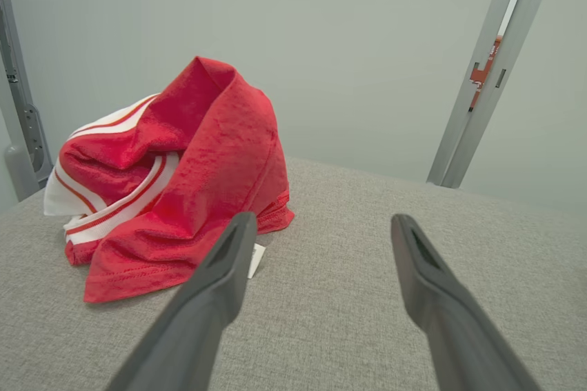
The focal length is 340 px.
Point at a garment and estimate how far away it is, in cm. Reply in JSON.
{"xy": [158, 211], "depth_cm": 24.6}
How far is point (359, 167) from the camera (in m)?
0.77
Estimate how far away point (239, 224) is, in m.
0.10
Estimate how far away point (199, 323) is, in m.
0.07
